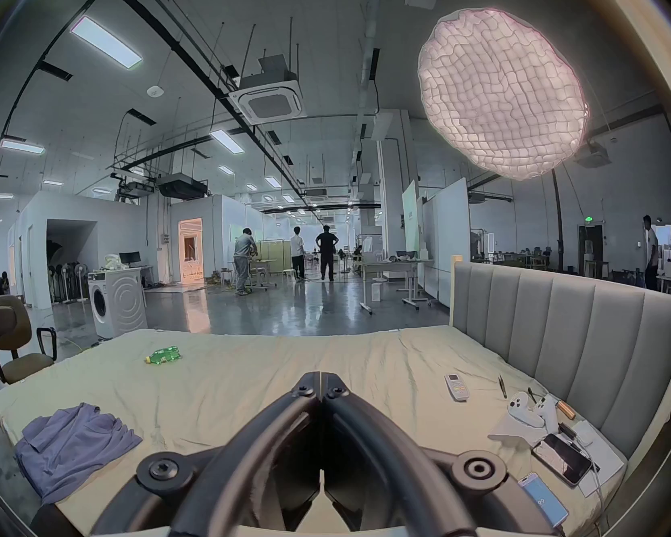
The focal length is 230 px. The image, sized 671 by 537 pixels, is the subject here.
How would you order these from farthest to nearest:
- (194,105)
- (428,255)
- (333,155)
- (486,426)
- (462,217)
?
(333,155) > (194,105) > (428,255) > (462,217) > (486,426)

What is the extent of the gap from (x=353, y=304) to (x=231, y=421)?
11.449 feet

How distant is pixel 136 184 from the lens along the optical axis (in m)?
5.220

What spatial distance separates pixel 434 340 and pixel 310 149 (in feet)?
26.892

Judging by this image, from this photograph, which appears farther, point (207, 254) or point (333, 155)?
point (333, 155)

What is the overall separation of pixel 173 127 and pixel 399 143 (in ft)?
21.829

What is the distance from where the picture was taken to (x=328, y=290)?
17.102 ft

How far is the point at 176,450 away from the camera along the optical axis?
31.8cm

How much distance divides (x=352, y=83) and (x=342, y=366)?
617.3 centimetres

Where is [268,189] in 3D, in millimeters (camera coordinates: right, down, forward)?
(-2361, -2839, 7688)

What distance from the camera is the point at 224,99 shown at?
284.7 cm

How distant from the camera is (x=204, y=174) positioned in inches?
265.85

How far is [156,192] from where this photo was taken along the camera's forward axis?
19.444 ft

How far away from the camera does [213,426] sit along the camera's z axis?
1.429 ft

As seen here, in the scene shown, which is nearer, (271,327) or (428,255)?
(271,327)

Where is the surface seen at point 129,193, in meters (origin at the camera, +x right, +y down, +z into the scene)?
(-6.780, -2.599, 5.258)

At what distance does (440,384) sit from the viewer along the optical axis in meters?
0.621

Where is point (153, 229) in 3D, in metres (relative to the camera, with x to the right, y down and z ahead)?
(-6.049, -1.364, 5.968)

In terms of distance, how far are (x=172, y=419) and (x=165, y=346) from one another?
2.080 ft

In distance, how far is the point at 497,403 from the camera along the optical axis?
1.534 feet

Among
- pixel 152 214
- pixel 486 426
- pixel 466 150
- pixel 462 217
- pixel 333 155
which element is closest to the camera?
pixel 486 426

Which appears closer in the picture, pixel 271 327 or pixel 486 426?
pixel 486 426

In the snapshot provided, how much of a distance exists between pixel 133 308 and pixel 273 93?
3.465 meters
